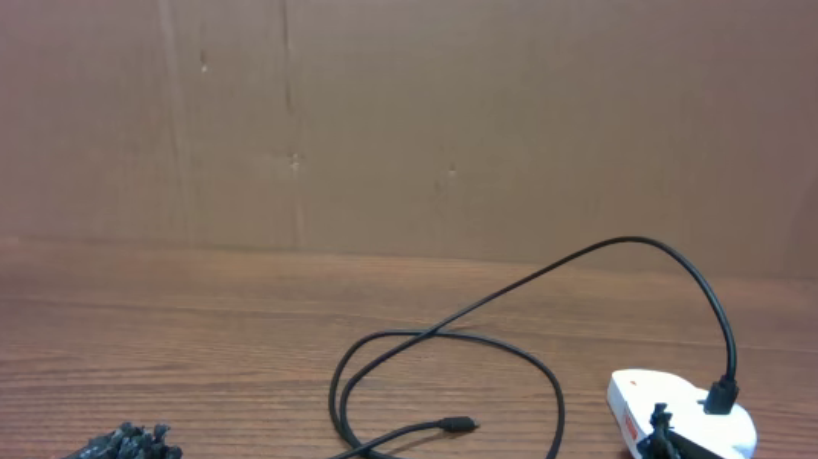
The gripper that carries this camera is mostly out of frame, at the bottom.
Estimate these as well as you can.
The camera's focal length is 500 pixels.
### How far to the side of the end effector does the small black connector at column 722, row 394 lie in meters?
right: 0.186 m

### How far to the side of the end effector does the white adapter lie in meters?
right: 0.171 m

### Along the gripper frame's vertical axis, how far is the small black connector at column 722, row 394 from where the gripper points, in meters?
down: 0.115 m

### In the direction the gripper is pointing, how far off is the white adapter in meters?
0.222 m

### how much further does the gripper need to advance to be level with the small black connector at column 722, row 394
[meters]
0.163 m

